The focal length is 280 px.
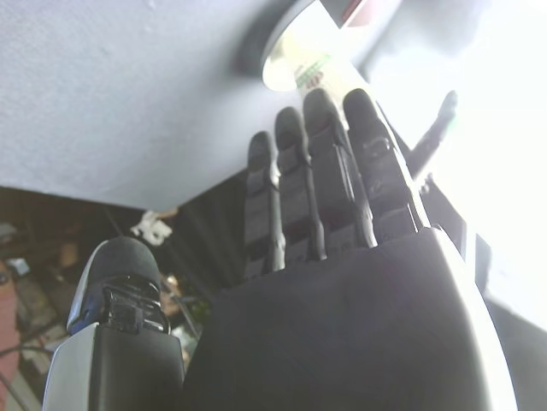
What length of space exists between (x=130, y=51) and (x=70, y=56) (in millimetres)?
49

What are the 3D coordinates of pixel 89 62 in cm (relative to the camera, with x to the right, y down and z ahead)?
(-16.7, -12.8, 22.7)

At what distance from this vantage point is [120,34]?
223mm

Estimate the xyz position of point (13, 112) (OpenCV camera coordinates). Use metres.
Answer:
(-0.228, -0.086, 0.223)

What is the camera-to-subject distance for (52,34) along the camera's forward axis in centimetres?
18.8

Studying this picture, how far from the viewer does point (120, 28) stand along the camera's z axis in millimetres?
218

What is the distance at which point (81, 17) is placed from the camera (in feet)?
0.624

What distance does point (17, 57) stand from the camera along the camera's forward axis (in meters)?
0.186

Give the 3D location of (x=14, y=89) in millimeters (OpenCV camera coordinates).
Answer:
(-209, -97, 205)

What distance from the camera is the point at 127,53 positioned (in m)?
0.244

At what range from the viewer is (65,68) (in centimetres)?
21.7

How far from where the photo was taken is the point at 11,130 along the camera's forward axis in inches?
9.34

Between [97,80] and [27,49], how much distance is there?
0.064 meters

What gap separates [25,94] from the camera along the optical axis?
8.48 inches
